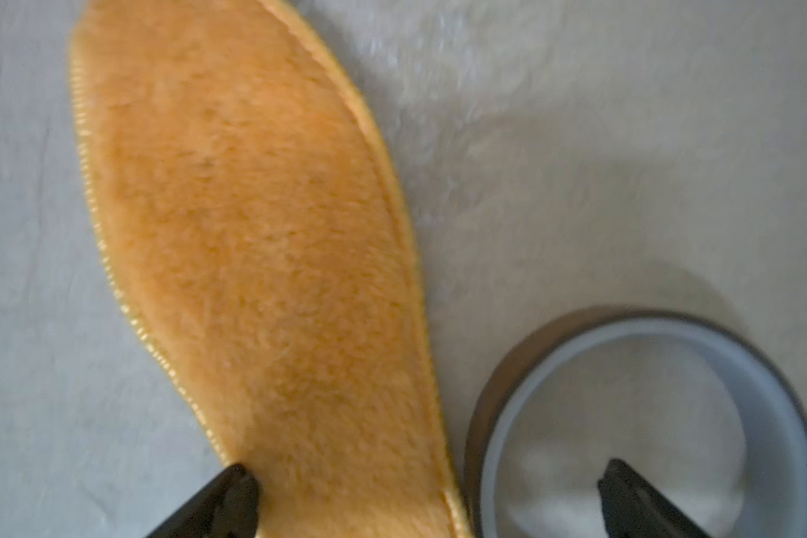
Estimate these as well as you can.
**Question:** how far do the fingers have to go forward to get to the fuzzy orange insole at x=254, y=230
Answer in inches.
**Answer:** 1

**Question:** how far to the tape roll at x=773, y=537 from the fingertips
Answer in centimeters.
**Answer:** 9

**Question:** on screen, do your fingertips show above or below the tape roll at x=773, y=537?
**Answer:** above

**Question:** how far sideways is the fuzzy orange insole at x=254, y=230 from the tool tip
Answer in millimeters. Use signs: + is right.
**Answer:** -45

